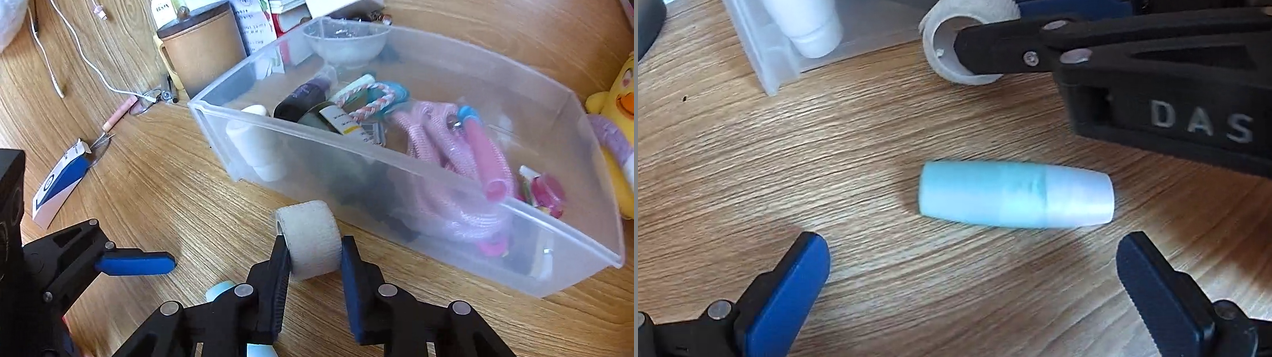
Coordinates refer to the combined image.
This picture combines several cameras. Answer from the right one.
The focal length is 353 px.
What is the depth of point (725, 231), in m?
0.110
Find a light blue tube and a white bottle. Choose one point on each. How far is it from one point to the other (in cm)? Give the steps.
Light blue tube: at (1014, 194), depth ≈ 11.9 cm
White bottle: at (799, 1), depth ≈ 11.8 cm
Difference in the image plane ≈ 11.0 cm
Depth difference = 11.9 - 11.8 = 0.1 cm
Straight-line distance = √(difference in the image plane² + depth difference²) = √(11.0² + 0.1²) = 11.0 cm
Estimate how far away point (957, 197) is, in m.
0.117
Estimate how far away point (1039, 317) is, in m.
0.109
